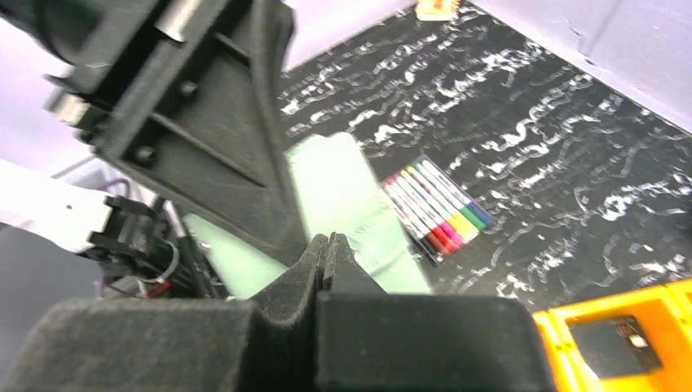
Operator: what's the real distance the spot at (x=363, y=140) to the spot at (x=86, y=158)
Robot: Looks like 21.3 in.
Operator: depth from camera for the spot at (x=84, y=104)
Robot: It's roughly 4.5 in from the lens.
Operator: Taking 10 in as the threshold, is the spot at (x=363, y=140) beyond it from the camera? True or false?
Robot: True.
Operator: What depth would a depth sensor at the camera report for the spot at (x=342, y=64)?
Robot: It's roughly 27.7 in from the lens.
